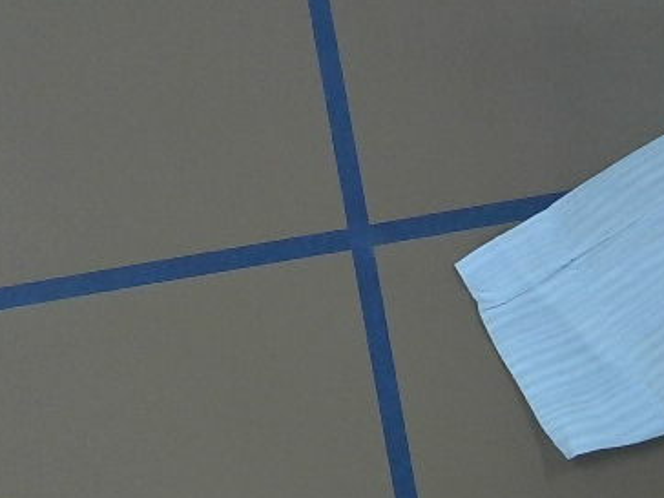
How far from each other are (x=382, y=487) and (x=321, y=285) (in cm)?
9.4

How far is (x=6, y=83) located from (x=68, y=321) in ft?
0.371

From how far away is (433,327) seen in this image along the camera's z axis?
0.377 m

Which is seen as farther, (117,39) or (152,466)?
(117,39)

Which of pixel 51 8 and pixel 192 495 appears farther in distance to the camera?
pixel 51 8

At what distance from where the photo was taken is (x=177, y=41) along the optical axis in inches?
15.62

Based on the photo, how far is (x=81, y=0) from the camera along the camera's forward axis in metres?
0.400

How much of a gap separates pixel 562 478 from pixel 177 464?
170 millimetres

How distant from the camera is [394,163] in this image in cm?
38.8

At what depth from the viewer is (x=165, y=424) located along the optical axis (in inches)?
14.62

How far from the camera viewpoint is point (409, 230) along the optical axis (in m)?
0.384

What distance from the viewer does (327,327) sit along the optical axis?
0.377 metres

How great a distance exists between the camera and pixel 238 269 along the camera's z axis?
0.381 m

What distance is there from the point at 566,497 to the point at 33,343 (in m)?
0.246

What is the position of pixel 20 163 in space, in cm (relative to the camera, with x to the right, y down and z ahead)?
(-14.0, -3.8, 38.9)

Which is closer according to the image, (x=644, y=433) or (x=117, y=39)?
(x=644, y=433)

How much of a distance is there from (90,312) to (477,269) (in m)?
0.174

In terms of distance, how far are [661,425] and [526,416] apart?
0.190ft

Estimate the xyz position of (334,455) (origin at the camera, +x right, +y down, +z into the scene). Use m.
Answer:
(0.001, 0.091, 0.369)

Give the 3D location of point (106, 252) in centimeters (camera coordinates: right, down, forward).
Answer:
(-10.1, 0.2, 38.3)

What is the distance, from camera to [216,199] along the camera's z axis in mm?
386
